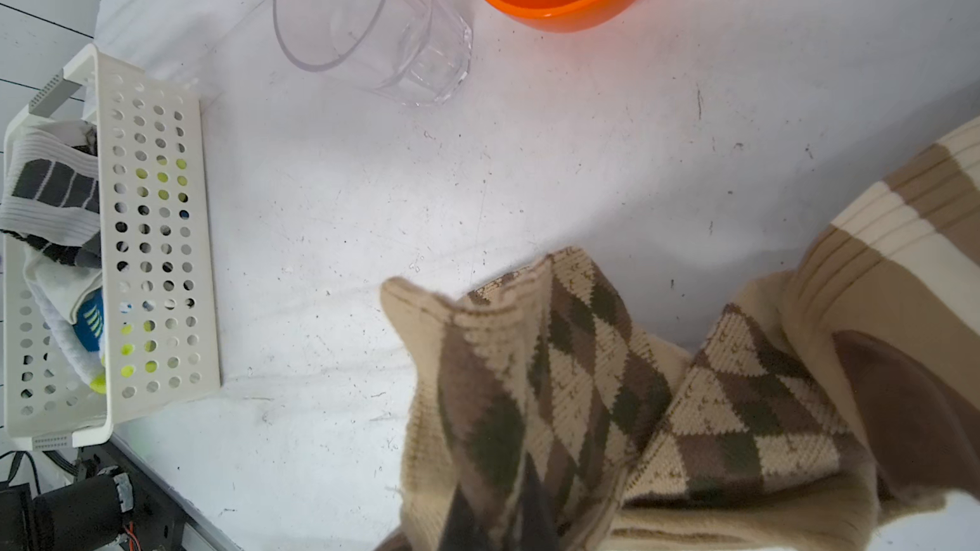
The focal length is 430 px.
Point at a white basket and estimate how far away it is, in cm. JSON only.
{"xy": [161, 341], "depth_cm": 34.2}
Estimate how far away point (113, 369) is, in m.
0.309
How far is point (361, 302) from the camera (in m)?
0.308
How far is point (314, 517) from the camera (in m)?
0.318
